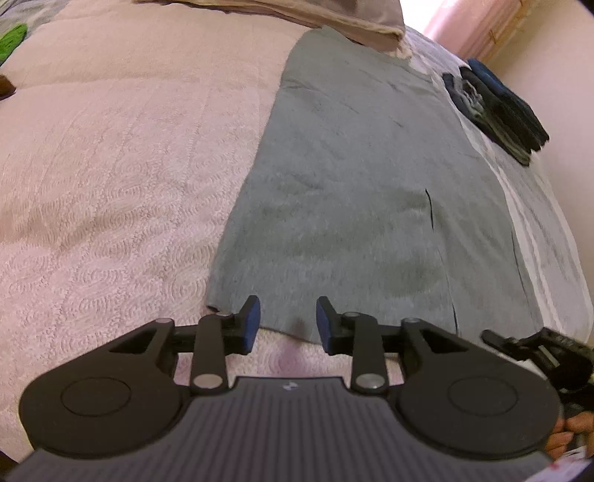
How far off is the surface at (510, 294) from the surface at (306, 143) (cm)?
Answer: Approximately 35.4 cm.
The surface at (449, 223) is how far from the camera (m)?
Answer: Approximately 0.311 m.
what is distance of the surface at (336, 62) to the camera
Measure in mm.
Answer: Approximately 455 mm.
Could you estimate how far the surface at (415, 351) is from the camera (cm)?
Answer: Approximately 7.4 cm.
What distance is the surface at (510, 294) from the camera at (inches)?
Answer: Approximately 12.0 in.
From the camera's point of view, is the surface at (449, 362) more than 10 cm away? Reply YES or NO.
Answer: NO.
